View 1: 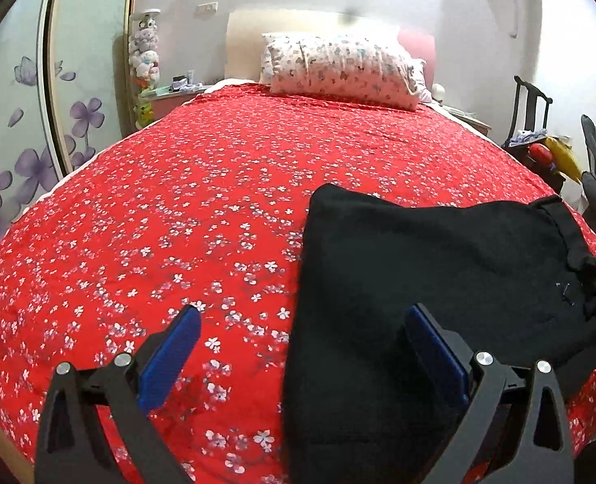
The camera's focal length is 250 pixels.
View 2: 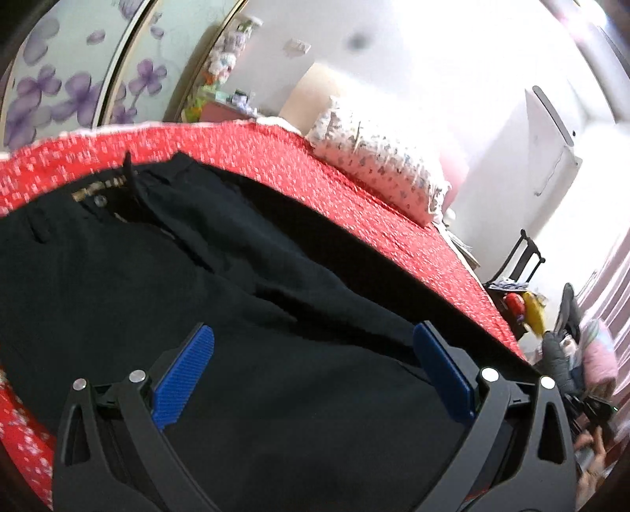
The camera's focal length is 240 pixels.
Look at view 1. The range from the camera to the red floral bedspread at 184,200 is 31.2 cm.
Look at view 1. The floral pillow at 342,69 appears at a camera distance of 91.0 cm.
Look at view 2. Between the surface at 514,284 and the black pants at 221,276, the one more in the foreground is the black pants at 221,276.
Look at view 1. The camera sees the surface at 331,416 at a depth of 10.2 cm.
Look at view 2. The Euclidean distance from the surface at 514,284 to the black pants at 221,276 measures 213.5 cm.
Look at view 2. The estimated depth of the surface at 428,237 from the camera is 110.8 cm.
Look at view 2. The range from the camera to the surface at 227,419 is 11.1 cm.
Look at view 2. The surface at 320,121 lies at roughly 144.6 cm from the camera.
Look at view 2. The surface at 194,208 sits 25.0 cm from the camera.
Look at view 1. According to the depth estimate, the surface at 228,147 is 47.5 cm from the camera.
